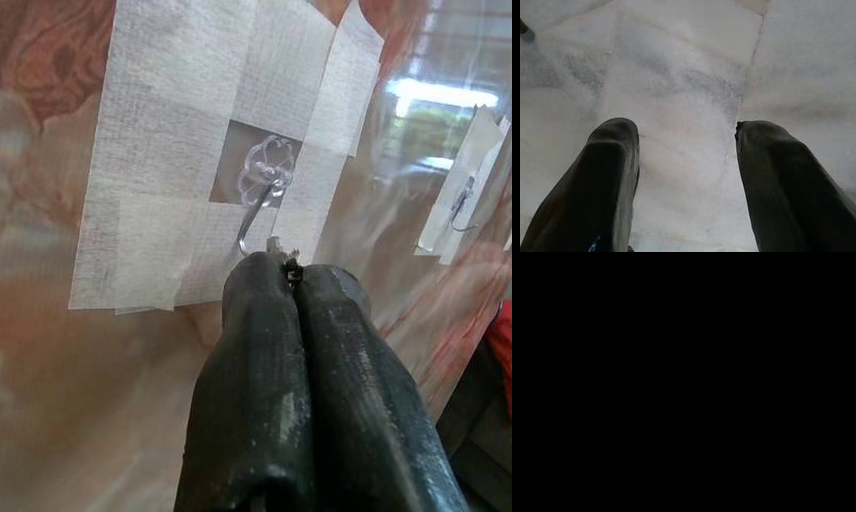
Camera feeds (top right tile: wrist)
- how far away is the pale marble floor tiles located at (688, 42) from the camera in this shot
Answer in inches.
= 25.3
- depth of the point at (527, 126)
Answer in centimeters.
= 61.7
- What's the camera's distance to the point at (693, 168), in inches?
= 25.9
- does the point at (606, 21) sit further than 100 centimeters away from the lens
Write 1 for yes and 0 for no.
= 0
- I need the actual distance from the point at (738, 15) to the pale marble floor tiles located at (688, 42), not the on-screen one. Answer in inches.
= 4.6
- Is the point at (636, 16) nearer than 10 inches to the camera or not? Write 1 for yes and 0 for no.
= 0
